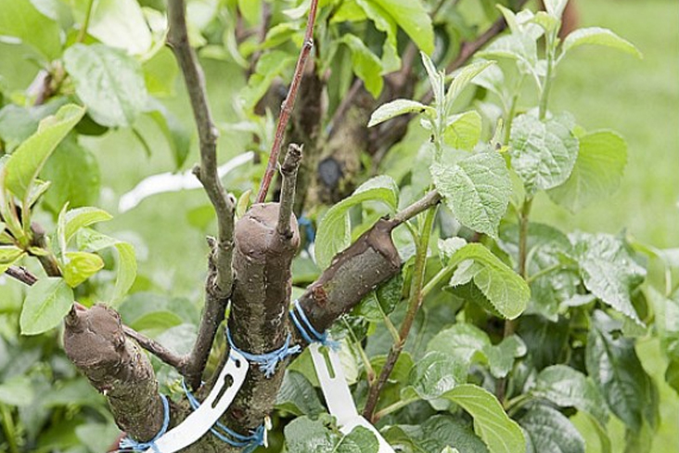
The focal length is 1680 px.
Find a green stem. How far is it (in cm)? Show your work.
Location: (407, 318)
Endpoints: (370, 420), (433, 207)
Span in the image = √((433 − 370)² + (420 − 207)²) = 222 px
Actual span ≈ 16.3 cm
Depth = focal length × actual span ÷ span in the image = 1680 × 16.3 ÷ 222 = 123.4 cm
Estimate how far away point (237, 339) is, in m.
1.167
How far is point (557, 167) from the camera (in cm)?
126.1
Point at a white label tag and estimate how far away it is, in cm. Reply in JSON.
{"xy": [353, 419], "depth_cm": 125.2}
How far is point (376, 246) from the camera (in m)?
1.182
